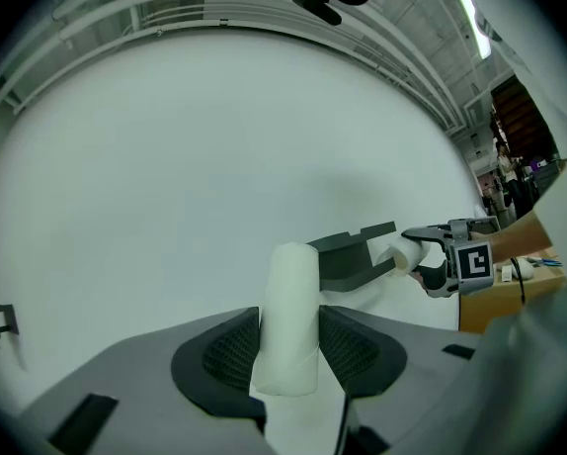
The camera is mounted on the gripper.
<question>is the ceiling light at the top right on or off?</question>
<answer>the ceiling light is on.</answer>
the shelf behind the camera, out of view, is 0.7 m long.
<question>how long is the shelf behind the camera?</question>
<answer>0.7 m</answer>
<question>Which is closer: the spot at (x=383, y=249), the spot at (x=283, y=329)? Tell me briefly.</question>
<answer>the spot at (x=283, y=329)</answer>
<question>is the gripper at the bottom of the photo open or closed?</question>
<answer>closed on an object</answer>
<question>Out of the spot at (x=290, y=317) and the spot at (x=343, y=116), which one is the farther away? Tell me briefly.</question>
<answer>I think the spot at (x=343, y=116).</answer>
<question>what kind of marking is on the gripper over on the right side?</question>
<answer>it has a square black and white marker on it.</answer>
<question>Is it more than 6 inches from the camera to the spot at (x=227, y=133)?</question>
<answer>yes</answer>
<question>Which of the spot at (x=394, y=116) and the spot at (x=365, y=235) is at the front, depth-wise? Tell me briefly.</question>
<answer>The spot at (x=365, y=235) is closest.</answer>
